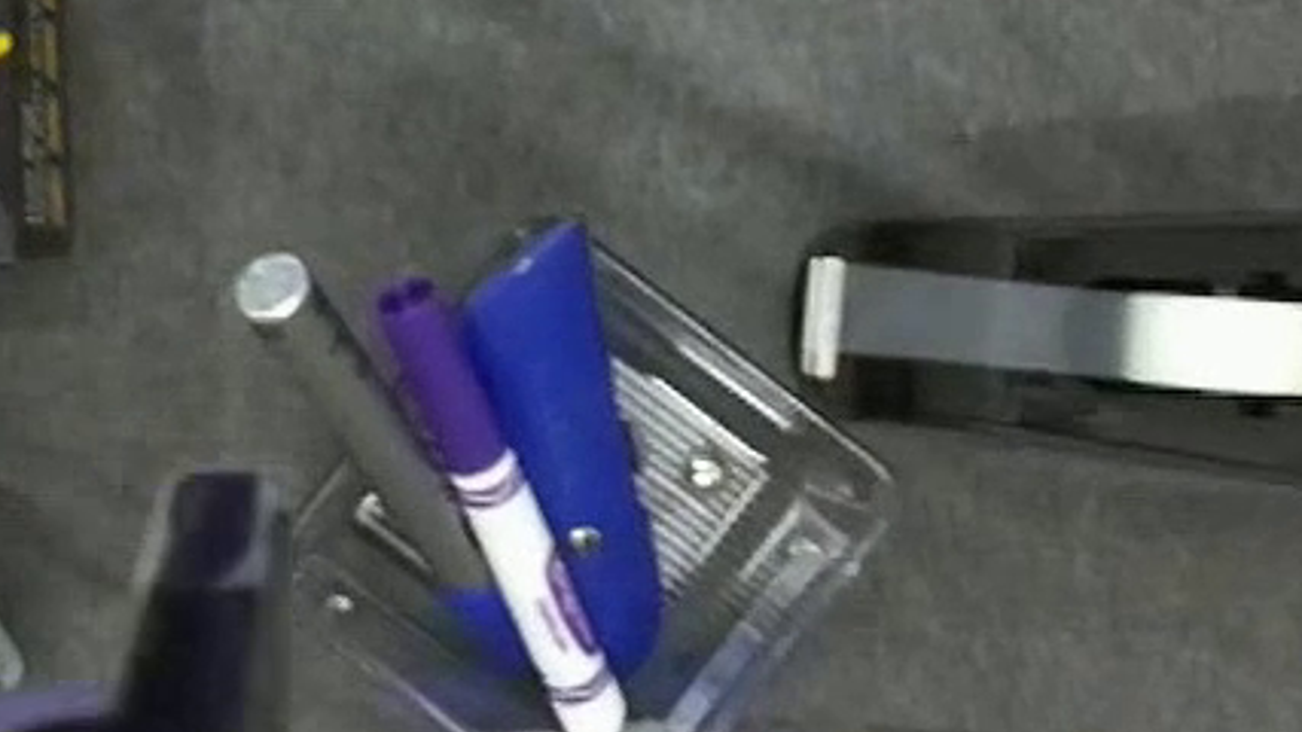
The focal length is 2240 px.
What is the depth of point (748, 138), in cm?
54.3
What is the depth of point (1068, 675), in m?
0.550
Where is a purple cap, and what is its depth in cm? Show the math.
Position in the image: (413, 309)
Edge pixels: (402, 278), (476, 472)
Size in the image = √((476 - 402)² + (472 - 278)²) = 208 px
Physical size ≈ 4.4 cm
Distance = focal length · physical size / size in the image = 2240 · 4.4 / 208 = 47.4 cm
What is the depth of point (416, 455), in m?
0.454
